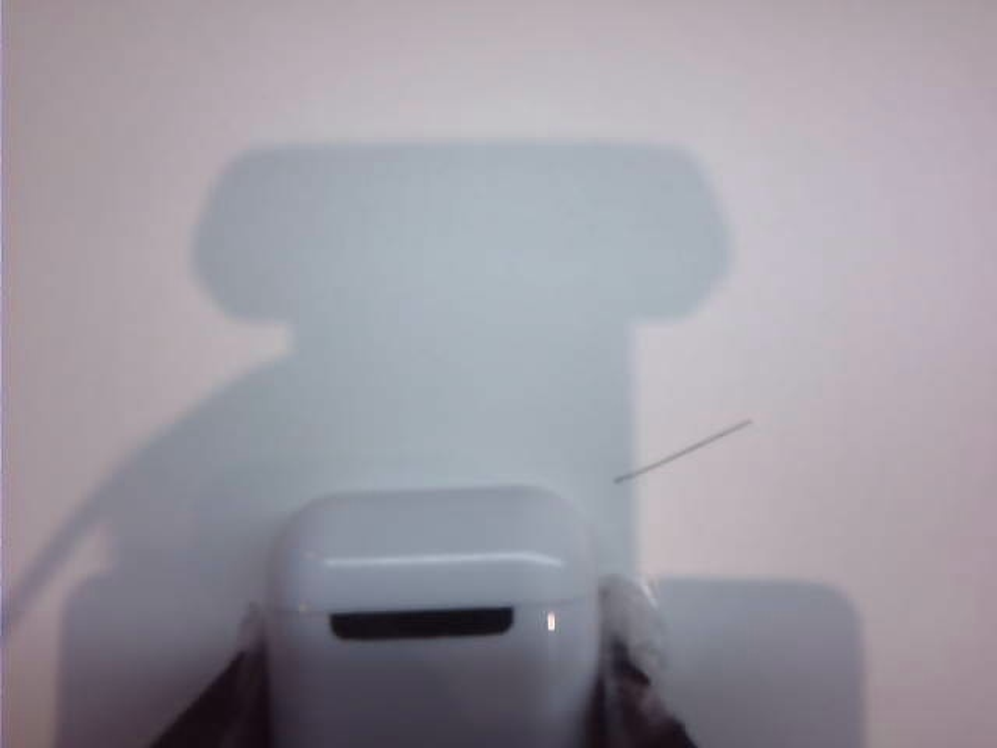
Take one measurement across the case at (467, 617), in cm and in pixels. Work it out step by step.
Actual span ≈ 4.0 cm
Edges: (267, 617), (597, 617)
Span in the image = 597 - 267 = 330 px
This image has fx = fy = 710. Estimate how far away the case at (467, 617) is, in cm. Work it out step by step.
Depth = focal length × actual span / span in the image = 710 × 4.0 / 330 = 8.6 cm
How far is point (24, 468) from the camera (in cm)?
11.0
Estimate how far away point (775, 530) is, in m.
0.107
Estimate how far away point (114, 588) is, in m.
0.108
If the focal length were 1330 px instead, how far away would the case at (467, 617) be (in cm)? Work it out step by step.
Depth = focal length × actual span / span in the image = 1330 × 4.0 / 330 = 16.1 cm
